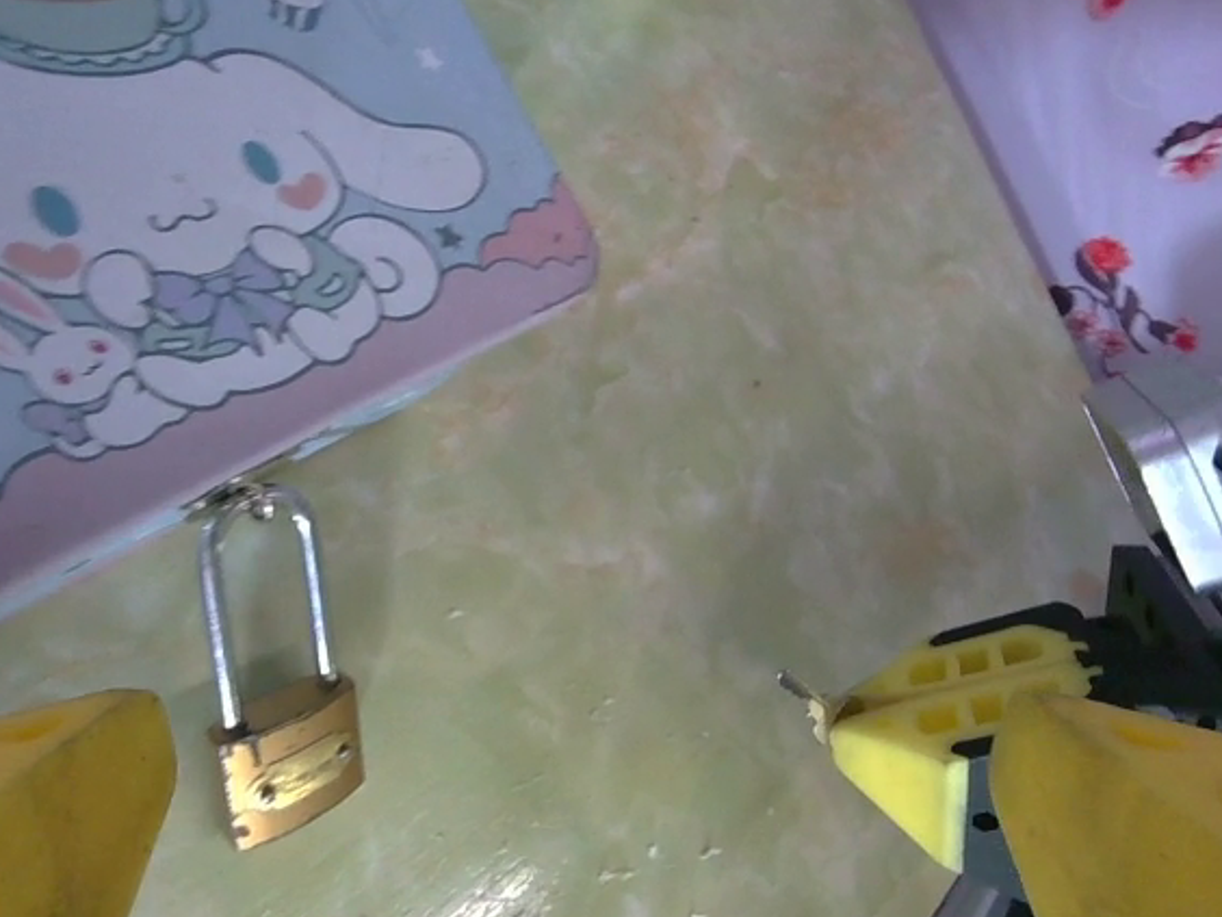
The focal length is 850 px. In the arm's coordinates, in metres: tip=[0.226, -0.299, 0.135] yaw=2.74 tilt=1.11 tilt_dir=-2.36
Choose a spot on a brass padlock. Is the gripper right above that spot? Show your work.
Brass padlock: pixel (289, 742)
Where the gripper would land: (270, 745)
Error right in the image: about 0.004 m
Error up in the image: about 0.002 m
Image right, in the arm's axes = (cos(yaw), sin(yaw)) = (cos(2.74), sin(2.74)) = (-0.920, 0.391)
Image up, in the arm's axes = (-sin(yaw), cos(yaw)) = (-0.391, -0.920)
Move = error right * image right + error up * image up = 0.004 * (-0.920, 0.391) + 0.002 * (-0.391, -0.920) = (-0.004, 0.000) m
New position = tip + move = (0.226, -0.299) + (-0.004, 0.000) = (0.222, -0.299) m
Length of the move = sqrt((-0.004)^2 + 0.000^2) = 0.004 m
Lined up (within 0.02 m)? 0.004 < 0.02, so yes
